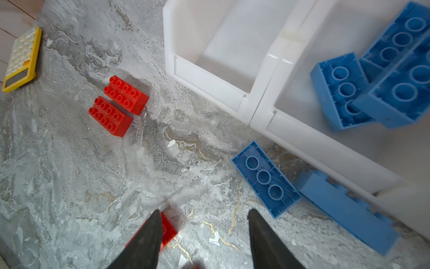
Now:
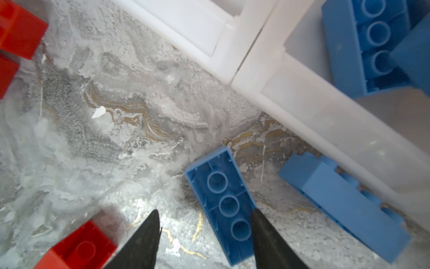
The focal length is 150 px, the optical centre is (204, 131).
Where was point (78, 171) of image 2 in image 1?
[157, 179]
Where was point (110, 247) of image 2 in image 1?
[173, 232]
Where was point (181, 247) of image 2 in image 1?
[220, 238]
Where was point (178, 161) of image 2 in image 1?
[218, 174]
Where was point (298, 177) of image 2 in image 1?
[300, 185]
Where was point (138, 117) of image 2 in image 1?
[193, 146]
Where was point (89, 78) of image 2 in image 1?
[167, 124]
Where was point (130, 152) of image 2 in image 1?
[188, 168]
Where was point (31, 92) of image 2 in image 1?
[137, 133]
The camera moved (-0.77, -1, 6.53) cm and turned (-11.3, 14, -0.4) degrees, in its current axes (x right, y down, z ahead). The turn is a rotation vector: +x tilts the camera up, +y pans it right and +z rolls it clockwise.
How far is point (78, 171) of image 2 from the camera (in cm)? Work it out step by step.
Match in image 1: (157, 179)
Lens distortion: small
Corrected for the turn = (157, 179) rotated by (11.3, -14, 0.4) degrees = (115, 151)
Shift in x = 115 - 78 = 37 px
Pixels from centre = 115 - 204 = -89 px
Depth = (focal length * move right - pixels from centre * move ahead) / shift = (150 * (-0.77) - (-89) * 6.53) / 37 = (-115.5 - (-581.17)) / 37 = 465.67 / 37 = 12.6 cm
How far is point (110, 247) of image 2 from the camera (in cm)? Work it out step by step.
Match in image 1: (173, 232)
Lens distortion: small, but non-square pixels can throw off triangulation
Depth by eye: about 11.8 cm
